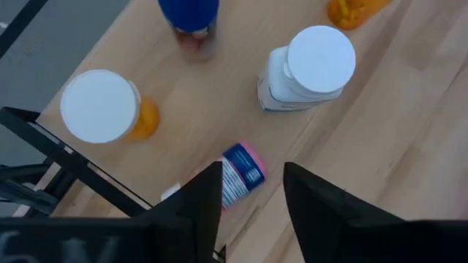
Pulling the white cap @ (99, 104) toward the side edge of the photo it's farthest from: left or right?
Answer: right
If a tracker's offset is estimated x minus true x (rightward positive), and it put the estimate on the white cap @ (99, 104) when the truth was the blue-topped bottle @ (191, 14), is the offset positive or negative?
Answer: negative
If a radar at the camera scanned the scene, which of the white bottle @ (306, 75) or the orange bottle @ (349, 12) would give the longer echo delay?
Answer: the orange bottle
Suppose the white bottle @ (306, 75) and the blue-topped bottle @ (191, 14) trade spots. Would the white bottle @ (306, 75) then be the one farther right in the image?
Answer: no
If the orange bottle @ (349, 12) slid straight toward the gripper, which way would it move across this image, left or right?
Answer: left
